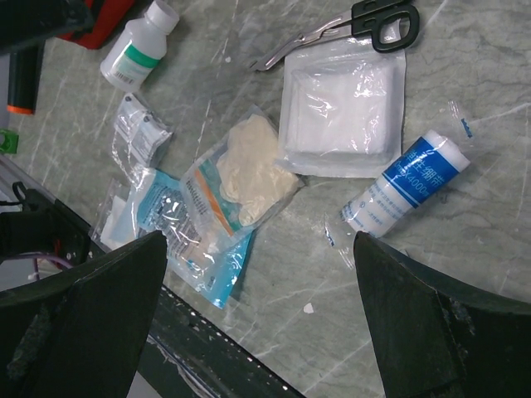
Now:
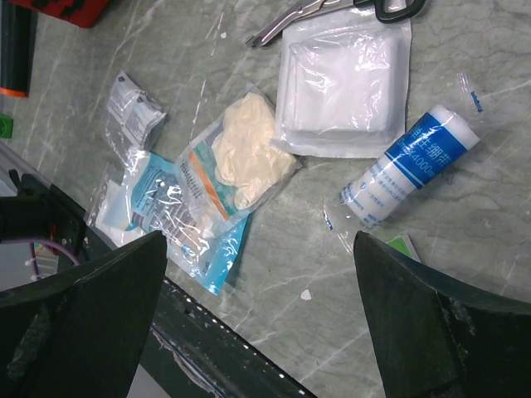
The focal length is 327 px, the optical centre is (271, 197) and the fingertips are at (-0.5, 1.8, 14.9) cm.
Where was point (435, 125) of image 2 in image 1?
[428, 149]
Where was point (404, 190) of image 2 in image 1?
[401, 209]
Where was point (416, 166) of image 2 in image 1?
[412, 186]
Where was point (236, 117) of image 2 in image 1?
[241, 137]
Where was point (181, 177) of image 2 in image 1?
[186, 193]
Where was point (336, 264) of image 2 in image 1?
[337, 278]
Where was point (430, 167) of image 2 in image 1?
[425, 187]
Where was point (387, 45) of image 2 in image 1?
[383, 74]
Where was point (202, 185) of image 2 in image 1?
[208, 202]
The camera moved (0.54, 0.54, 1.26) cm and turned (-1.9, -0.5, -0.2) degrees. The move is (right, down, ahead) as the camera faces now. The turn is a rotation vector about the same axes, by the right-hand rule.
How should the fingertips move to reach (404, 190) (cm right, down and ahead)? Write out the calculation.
Match in image 1: (401, 209)
Lens distortion: small
Corrected for the turn = (401, 209) rotated by (1.9, 0.5, 0.2) degrees = (404, 199)
Parallax in y = 199 - 190 = 9 px, too small to triangulate
Estimated depth ~ 19.5 cm
Right of the camera = (x - centre x) * depth / focal length = (404 - 271) * 19.5 / 327 = 7.9 cm
Down from the camera = (y - centre y) * depth / focal length = (190 - 197) * 19.5 / 327 = -0.4 cm
From the fingertips = (right, down, depth) - fingertips = (7.9, -0.4, 19.5) - (-0.5, 1.8, 14.9) = (8.4, -2.2, 4.6) cm
Between the fingers? no
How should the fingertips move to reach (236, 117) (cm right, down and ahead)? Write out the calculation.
Match in image 1: (241, 137)
Lens distortion: small
Corrected for the turn = (241, 137) rotated by (1.9, 0.5, 0.2) degrees = (244, 126)
Parallax in y = 126 - 117 = 9 px, too small to triangulate
Estimated depth ~ 28.7 cm
Right of the camera = (x - centre x) * depth / focal length = (236 - 271) * 28.7 / 327 = -3.1 cm
Down from the camera = (y - centre y) * depth / focal length = (117 - 197) * 28.7 / 327 = -7.0 cm
From the fingertips = (right, down, depth) - fingertips = (-3.1, -7.0, 28.7) - (-0.5, 1.8, 14.9) = (-2.6, -8.8, 13.8) cm
Between the fingers? no
